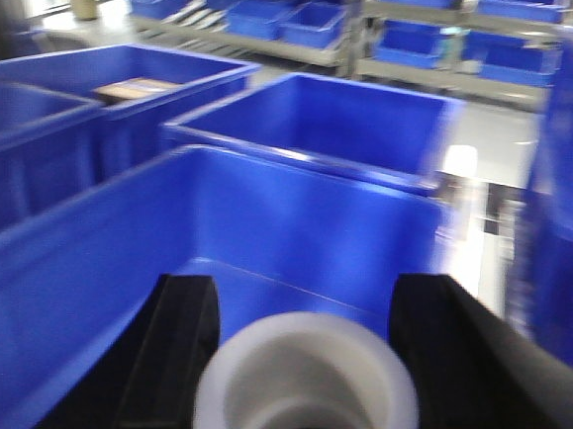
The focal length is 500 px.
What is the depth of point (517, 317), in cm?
64.3
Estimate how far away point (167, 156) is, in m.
0.554
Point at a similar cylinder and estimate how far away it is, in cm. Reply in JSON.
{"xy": [304, 375], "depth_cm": 11.0}
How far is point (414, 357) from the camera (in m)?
0.093
